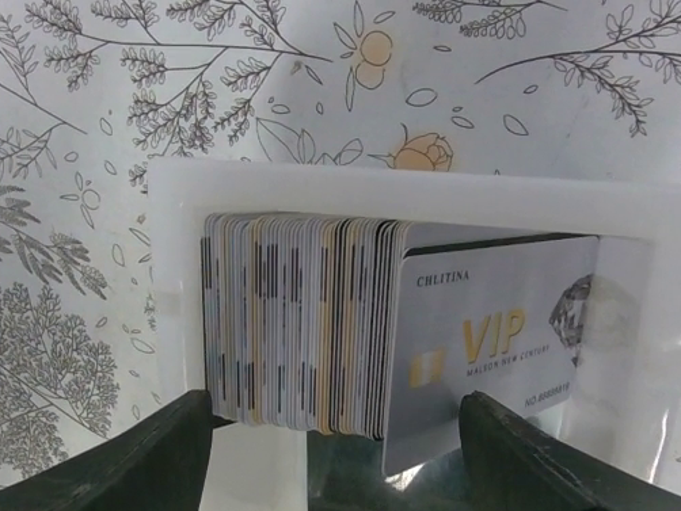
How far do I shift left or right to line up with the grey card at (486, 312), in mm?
right: 38 mm

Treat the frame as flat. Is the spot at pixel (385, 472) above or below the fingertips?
below

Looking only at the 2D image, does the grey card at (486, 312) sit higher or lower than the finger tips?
higher

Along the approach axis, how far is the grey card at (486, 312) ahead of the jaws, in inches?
~0.6 in

